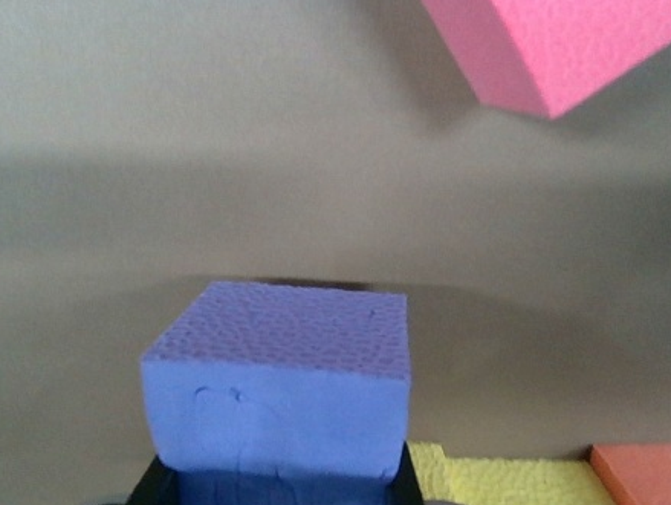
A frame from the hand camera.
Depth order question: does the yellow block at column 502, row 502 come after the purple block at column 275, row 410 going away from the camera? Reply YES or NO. YES.
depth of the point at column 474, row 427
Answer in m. 0.221 meters.
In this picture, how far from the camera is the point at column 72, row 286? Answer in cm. 20.3 centimeters.
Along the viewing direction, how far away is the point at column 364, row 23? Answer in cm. 18.1 centimeters.
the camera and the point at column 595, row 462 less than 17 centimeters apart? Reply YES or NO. NO.
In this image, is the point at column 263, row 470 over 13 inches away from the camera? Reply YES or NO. NO.
